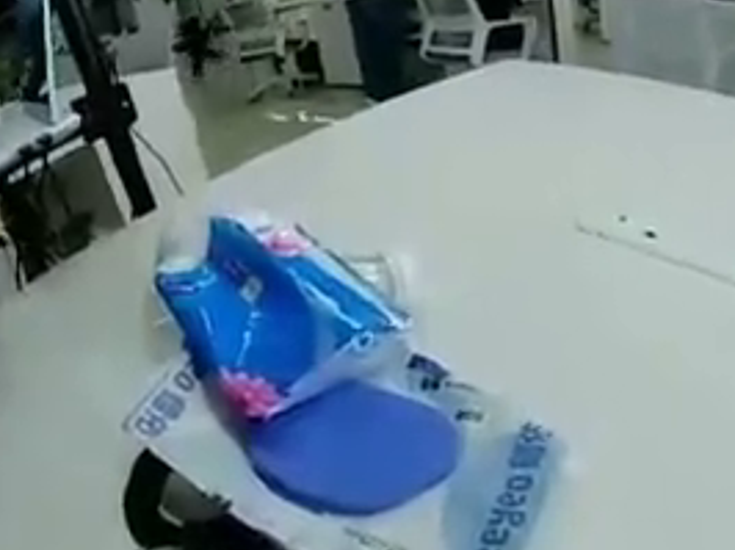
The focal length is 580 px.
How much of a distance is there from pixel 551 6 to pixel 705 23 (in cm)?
275.0

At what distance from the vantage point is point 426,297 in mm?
421

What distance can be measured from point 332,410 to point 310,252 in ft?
0.361

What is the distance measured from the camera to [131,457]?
0.324 meters

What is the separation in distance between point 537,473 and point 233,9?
5016mm

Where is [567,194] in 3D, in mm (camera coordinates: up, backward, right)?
(83, -537, 192)

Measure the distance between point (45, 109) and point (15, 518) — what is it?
0.487m

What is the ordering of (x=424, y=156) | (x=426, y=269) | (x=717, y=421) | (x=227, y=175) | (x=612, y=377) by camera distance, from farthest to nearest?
(x=227, y=175)
(x=424, y=156)
(x=426, y=269)
(x=612, y=377)
(x=717, y=421)

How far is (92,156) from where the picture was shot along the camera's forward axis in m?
1.853

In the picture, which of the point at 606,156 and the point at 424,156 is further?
the point at 424,156

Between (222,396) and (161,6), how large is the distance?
19.221 feet

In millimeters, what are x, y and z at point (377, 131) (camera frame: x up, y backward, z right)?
(200, -793, 16)

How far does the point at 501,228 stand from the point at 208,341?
0.290 metres

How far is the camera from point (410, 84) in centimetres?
367.0

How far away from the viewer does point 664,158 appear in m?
0.598

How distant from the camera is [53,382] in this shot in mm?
408

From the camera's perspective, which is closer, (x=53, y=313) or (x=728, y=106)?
(x=53, y=313)

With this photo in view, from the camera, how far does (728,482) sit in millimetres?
244

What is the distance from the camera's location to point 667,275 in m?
0.405

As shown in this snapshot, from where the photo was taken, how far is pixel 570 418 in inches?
11.82

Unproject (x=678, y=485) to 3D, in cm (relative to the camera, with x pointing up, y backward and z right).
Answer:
(-9.6, -24.9, 15.9)

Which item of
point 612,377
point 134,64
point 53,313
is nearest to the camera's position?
point 612,377

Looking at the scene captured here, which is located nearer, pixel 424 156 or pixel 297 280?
pixel 297 280
